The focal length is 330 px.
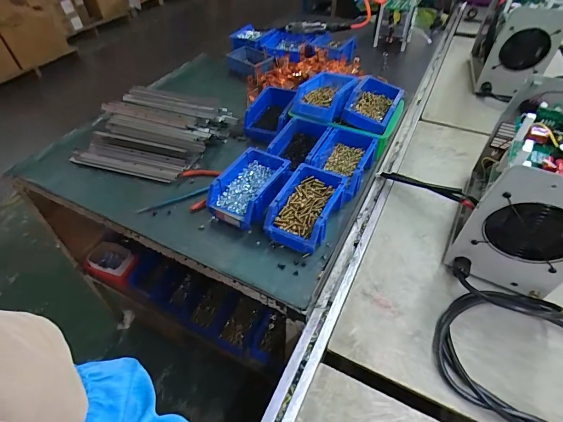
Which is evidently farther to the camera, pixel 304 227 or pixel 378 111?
pixel 378 111

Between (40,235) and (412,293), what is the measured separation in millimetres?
1931

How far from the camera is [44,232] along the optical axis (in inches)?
68.79

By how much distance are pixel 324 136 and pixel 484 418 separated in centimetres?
53.9

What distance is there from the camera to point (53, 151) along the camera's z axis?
0.803m

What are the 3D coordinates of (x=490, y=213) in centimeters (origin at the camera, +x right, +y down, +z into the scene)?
(29.3, 0.4, 45.8)

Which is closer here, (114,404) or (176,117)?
(114,404)

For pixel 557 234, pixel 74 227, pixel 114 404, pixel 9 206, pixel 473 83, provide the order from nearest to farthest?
pixel 114 404
pixel 557 234
pixel 74 227
pixel 473 83
pixel 9 206

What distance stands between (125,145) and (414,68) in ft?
3.144

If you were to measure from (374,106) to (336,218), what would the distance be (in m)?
0.330

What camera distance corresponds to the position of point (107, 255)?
3.473ft

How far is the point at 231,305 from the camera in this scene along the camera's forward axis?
946mm

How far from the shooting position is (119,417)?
0.828 feet

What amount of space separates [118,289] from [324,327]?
772mm

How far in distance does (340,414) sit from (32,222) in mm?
1913

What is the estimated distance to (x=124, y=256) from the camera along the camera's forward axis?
107.7cm

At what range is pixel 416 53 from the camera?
3.965 feet

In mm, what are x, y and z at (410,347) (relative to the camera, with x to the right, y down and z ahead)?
(195, 206, 491)

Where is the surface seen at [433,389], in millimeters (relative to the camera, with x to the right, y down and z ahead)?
(210, 247, 451)

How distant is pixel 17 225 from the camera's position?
1747 millimetres

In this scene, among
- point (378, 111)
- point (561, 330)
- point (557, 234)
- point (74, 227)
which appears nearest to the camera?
point (557, 234)

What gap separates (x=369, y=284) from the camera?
56.3cm
